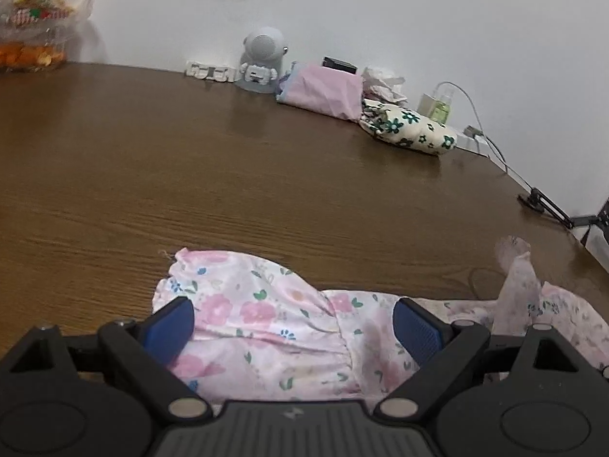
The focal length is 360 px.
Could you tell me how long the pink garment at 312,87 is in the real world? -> Approx. 14.6 cm.
